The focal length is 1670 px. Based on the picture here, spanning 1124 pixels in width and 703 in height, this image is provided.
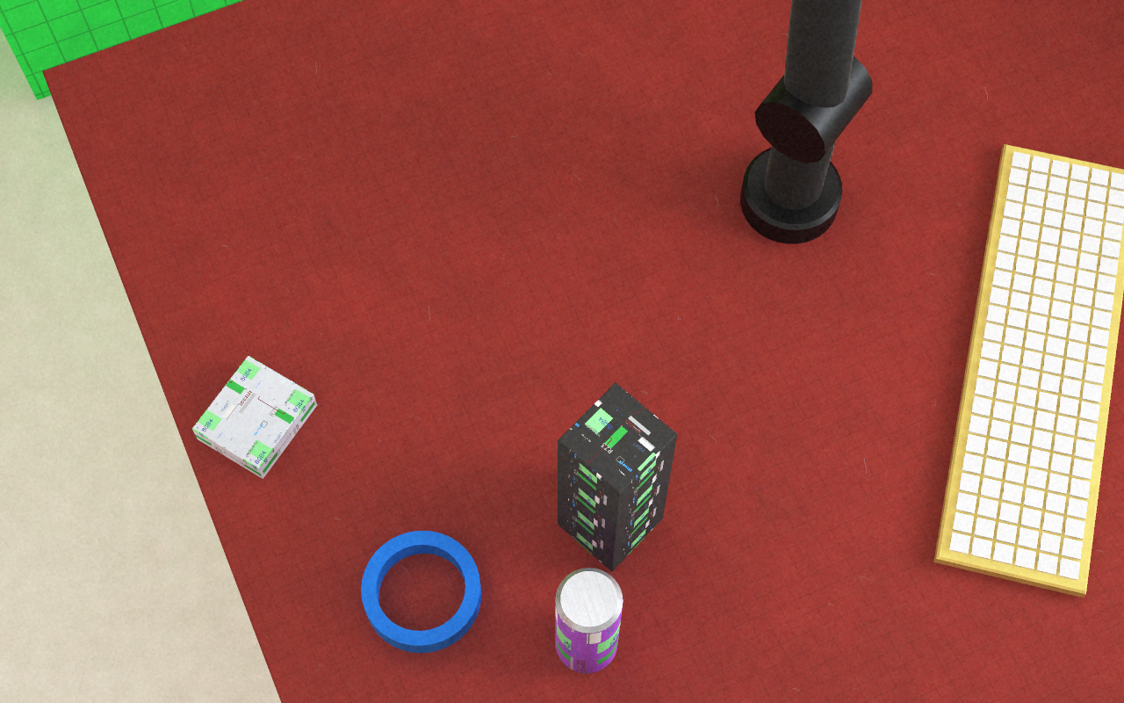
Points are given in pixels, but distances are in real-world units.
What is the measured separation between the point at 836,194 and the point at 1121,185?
0.279 metres

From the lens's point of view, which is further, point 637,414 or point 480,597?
point 480,597

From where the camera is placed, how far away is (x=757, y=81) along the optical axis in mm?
1674

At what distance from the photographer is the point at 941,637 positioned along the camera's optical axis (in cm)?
143.4

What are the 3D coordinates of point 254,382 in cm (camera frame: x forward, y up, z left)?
(150.3, -2.8, 27.6)

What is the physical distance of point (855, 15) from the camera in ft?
4.348

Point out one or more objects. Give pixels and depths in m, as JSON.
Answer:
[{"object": "box", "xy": [614, 475], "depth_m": 1.283}, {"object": "can", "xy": [587, 619], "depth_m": 1.302}]

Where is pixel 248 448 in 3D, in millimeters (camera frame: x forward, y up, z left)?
(1476, -86, 277)

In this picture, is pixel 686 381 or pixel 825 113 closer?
pixel 825 113

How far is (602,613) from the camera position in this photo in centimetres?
130.4

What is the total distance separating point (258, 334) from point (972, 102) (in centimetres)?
73.6

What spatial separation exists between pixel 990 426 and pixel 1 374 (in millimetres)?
1483

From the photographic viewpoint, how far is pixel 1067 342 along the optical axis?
5.044 feet

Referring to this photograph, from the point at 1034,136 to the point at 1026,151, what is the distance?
3.3 cm

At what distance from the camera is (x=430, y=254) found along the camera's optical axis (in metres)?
1.590

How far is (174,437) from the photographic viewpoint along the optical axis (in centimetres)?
235.3

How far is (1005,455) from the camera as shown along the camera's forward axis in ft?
4.878

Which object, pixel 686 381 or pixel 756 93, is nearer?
pixel 686 381
